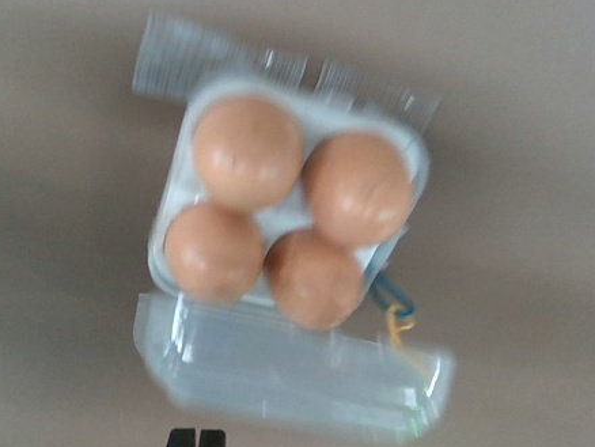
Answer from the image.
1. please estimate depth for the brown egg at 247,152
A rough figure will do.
7 in
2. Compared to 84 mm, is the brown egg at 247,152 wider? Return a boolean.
false
